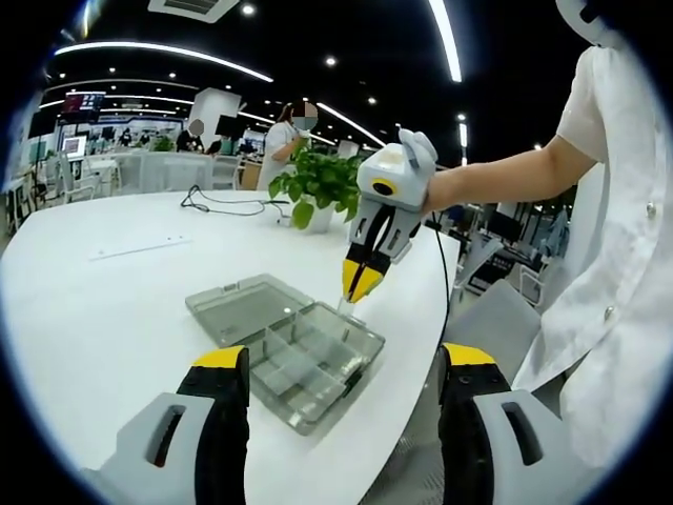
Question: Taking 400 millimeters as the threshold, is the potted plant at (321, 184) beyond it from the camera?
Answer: Yep

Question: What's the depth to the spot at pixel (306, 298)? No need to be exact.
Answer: 333 millimeters

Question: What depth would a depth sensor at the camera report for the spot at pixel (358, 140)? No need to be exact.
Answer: 5578 millimeters

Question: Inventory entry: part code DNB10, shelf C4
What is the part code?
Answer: The part code is DNB10.

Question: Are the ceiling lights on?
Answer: Yes, the ceiling lights are on.

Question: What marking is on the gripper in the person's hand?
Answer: A yellow oval with a dark centre

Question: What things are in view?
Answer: White table, clear divided box, leafy plant, people, chairs

